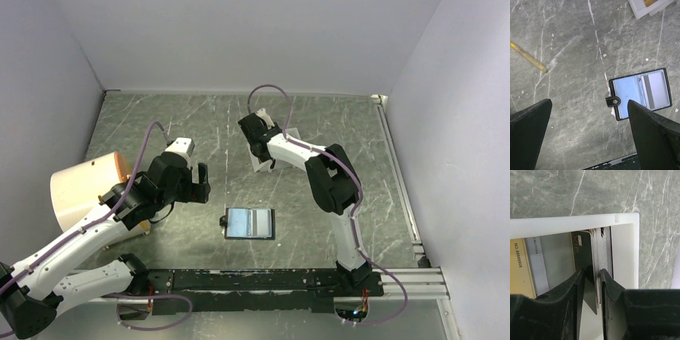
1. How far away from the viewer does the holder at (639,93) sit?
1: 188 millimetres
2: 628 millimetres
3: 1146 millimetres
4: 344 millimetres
4
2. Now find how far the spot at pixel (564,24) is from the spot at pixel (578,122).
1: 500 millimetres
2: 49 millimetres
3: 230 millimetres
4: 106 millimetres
3
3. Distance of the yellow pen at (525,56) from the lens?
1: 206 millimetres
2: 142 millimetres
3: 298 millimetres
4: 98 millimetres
3
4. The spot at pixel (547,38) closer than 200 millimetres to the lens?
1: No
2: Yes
1
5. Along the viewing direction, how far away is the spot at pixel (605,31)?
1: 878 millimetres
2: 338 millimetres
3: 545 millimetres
2
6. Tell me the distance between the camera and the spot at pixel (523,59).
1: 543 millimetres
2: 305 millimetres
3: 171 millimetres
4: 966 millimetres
2
